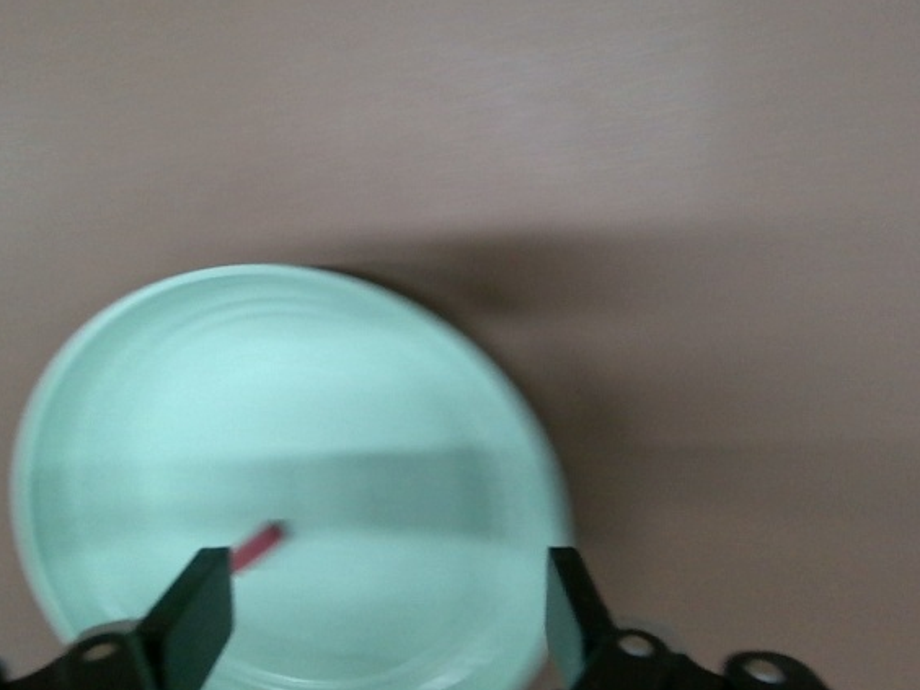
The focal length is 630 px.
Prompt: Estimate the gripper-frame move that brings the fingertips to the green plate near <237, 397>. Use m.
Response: 0.061 left, 0.031 up and 0.072 forward

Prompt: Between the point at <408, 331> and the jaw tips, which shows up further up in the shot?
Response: the point at <408, 331>

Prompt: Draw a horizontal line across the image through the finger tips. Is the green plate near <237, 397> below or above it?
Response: above

